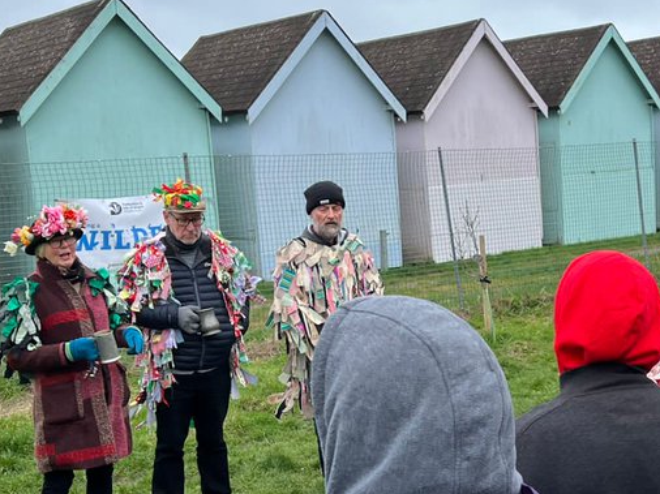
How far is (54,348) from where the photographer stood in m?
5.64

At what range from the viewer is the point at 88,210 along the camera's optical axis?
1454 cm

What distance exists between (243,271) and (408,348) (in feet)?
17.1

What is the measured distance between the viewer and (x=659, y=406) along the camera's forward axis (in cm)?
234

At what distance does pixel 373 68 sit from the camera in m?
22.5

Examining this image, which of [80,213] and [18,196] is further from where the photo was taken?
[18,196]

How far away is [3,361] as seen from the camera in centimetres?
593

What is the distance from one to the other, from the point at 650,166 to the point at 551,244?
164 inches

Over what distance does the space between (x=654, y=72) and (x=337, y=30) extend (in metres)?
10.1

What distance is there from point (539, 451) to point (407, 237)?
19.3m

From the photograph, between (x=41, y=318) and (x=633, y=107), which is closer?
(x=41, y=318)

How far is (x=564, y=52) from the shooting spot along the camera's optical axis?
81.4 feet

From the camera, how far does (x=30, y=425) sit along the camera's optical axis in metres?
9.13

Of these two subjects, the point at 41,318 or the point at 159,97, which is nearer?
the point at 41,318

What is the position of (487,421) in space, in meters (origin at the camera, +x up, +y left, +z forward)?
(-0.24, -0.22, 1.50)

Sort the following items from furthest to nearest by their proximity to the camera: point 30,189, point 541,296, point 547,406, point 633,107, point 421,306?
1. point 633,107
2. point 30,189
3. point 541,296
4. point 547,406
5. point 421,306

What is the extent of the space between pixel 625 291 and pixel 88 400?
13.0ft

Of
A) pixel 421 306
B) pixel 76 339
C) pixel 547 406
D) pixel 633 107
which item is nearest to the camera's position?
pixel 421 306

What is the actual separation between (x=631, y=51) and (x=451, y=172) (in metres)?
8.56

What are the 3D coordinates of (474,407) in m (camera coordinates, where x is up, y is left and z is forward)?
(-0.22, -0.20, 1.49)

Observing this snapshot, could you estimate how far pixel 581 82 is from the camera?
24023 millimetres

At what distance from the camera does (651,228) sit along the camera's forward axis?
24083mm

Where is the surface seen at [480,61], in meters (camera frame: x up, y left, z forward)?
(3.76, -3.07, 22.50)
